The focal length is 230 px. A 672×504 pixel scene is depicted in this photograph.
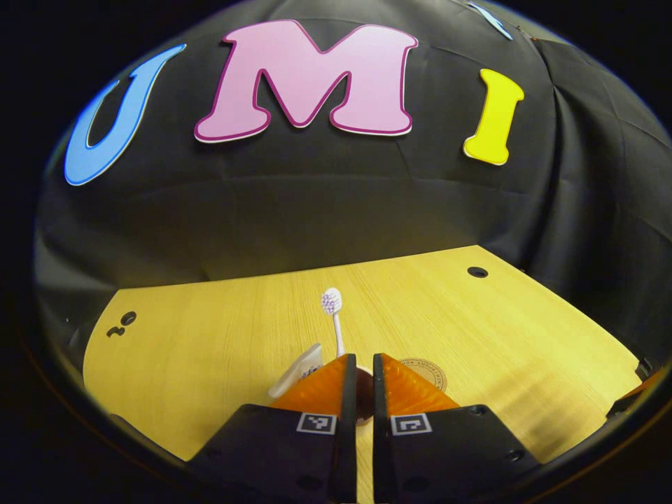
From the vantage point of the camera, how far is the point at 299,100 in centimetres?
27.3

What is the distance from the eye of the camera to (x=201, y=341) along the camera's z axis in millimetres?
301

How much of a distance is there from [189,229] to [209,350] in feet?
0.797

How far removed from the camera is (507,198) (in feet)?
1.604

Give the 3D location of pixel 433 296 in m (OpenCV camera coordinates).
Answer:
(0.189, 0.099, 0.400)

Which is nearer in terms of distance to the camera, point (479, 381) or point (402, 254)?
point (479, 381)

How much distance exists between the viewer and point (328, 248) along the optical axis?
46.5 cm

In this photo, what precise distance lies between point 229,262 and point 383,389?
422 millimetres

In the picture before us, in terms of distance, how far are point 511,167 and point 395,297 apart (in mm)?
510

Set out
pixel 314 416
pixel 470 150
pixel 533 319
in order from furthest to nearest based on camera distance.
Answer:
1. pixel 470 150
2. pixel 533 319
3. pixel 314 416

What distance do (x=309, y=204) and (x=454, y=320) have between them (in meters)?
0.349

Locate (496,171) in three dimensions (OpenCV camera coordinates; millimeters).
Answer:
(400, -243, 430)

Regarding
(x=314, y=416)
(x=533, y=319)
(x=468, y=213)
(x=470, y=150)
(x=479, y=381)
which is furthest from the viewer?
(x=468, y=213)

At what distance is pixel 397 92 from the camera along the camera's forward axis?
0.945 ft

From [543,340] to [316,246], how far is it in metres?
0.493

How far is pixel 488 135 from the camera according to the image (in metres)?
0.365

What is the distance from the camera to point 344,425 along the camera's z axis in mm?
61

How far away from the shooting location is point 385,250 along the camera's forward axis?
1.637 ft

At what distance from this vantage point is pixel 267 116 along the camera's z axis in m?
0.280

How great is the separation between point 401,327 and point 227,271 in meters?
0.369

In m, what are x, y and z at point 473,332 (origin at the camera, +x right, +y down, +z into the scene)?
(0.224, 0.152, 0.298)

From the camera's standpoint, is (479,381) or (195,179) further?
(195,179)

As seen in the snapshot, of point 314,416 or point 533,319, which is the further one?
point 533,319
